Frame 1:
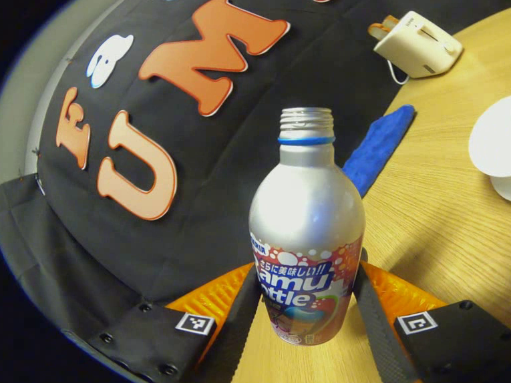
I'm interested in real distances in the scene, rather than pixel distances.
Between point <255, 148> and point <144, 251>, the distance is 52.1 cm.
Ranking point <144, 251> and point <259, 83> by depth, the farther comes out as point <144, 251>.
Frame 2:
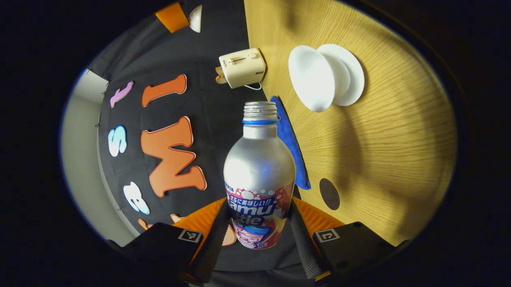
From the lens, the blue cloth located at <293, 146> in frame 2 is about 39.2 cm away.
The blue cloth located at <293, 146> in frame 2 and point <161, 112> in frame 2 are 67.8 cm apart.
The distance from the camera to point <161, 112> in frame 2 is 56.3 cm.
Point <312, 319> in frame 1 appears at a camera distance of 10.4 cm.
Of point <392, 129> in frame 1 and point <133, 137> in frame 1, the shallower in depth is point <392, 129> in frame 1.
